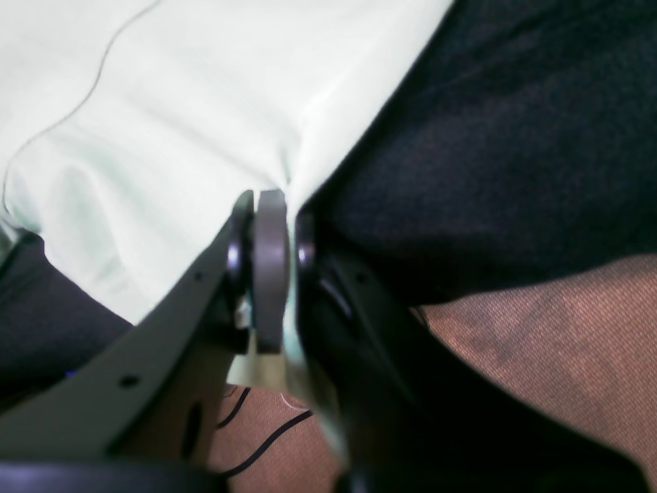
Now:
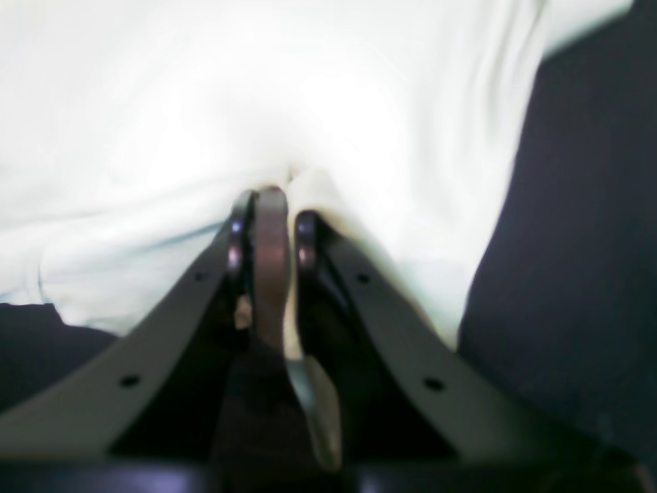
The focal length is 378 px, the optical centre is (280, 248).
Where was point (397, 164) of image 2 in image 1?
out of view
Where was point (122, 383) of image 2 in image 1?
on the gripper
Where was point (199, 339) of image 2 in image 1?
on the gripper
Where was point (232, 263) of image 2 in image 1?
on the gripper
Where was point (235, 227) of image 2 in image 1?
on the gripper
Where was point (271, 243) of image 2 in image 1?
moved
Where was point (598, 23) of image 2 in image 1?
out of view
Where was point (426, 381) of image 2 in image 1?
on the gripper
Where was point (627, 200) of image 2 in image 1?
out of view
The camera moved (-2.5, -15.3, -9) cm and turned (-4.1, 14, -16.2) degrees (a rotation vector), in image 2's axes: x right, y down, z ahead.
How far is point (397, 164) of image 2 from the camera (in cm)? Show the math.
Same point in image 1: out of view, so can't triangulate
Depth ≈ 14.9 cm
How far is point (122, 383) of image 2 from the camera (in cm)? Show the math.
Same point in image 1: it moves with the camera, so can't triangulate
Depth ≈ 5.7 cm
